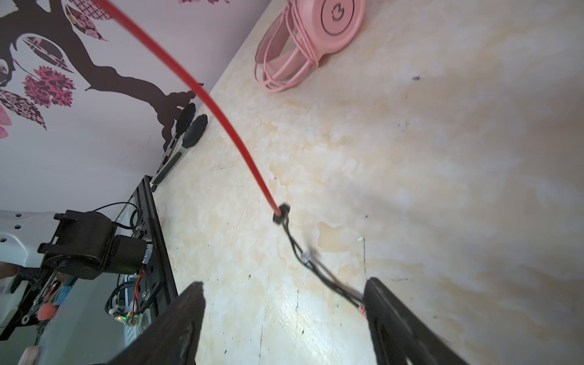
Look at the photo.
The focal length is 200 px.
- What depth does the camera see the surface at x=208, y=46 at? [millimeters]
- approximately 626 mm
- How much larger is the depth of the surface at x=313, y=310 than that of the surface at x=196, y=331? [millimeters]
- approximately 110 mm
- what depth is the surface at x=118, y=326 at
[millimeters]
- approximately 377 mm
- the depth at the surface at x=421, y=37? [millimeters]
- approximately 249 mm
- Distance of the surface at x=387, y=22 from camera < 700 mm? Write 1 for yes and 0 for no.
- 1
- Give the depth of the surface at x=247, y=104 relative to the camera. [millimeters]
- approximately 441 mm
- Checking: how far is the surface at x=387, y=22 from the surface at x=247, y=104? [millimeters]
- approximately 278 mm
